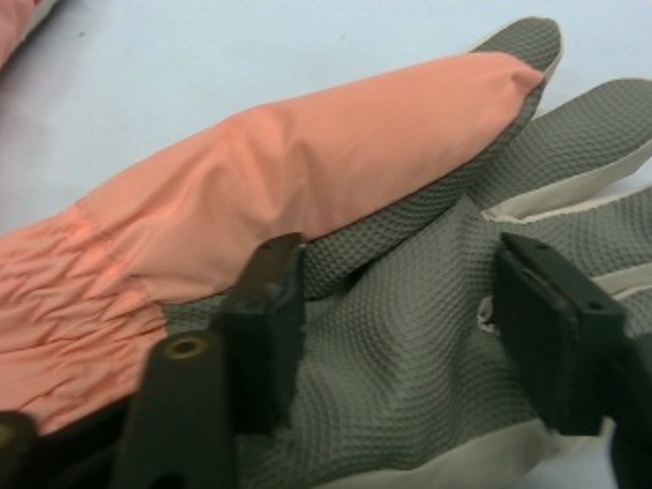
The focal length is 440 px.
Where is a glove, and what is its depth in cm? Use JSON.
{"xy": [412, 412], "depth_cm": 8.3}
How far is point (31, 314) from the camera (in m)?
0.096
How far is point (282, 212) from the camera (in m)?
0.098
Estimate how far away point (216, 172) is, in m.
0.097
